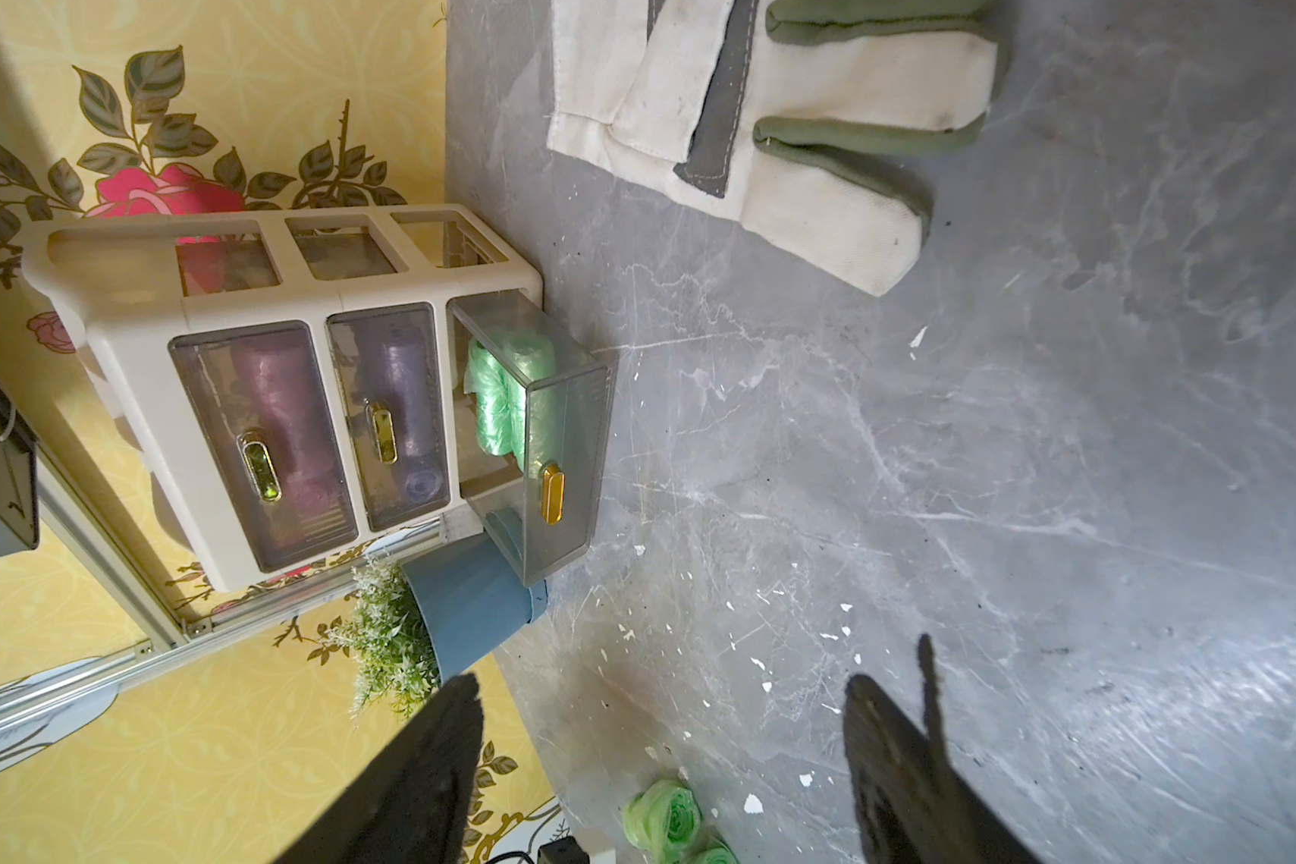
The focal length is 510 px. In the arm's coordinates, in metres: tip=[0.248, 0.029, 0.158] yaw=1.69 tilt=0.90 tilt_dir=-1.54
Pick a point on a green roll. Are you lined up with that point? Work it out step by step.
Green roll: at (660, 815)
Spot straight below the gripper: (992, 457)
Offset right in the image ≈ -0.150 m
Offset up in the image ≈ -0.358 m
Image right, in the arm's axes = (cos(yaw), sin(yaw)) = (cos(1.69), sin(1.69)) = (-0.119, 0.993)
Image up, in the arm's axes = (-sin(yaw), cos(yaw)) = (-0.993, -0.119)
Move = offset right × image right + offset up × image up = -0.150 × (-0.119, 0.993) + (-0.358) × (-0.993, -0.119) = (0.373, -0.106) m
Goal = tip + move = (0.248, 0.029) + (0.373, -0.106) = (0.621, -0.077) m
Length of the move = √(0.373² + (-0.106)²) = 0.388 m
Lined up (within 0.02 m)? 0.388 ≥ 0.02, so no
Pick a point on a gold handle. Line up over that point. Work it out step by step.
Gold handle: at (553, 482)
Spot straight below the gripper: (992, 457)
Offset right in the image ≈ -0.229 m
Offset up in the image ≈ -0.094 m
Image right, in the arm's axes = (cos(yaw), sin(yaw)) = (cos(1.69), sin(1.69)) = (-0.119, 0.993)
Image up, in the arm's axes = (-sin(yaw), cos(yaw)) = (-0.993, -0.119)
Move = offset right × image right + offset up × image up = -0.229 × (-0.119, 0.993) + (-0.094) × (-0.993, -0.119) = (0.121, -0.216) m
Goal = tip + move = (0.248, 0.029) + (0.121, -0.216) = (0.369, -0.187) m
Length of the move = √(0.121² + (-0.216)²) = 0.248 m
Already lined up (within 0.02 m)? 0.248 ≥ 0.02, so no
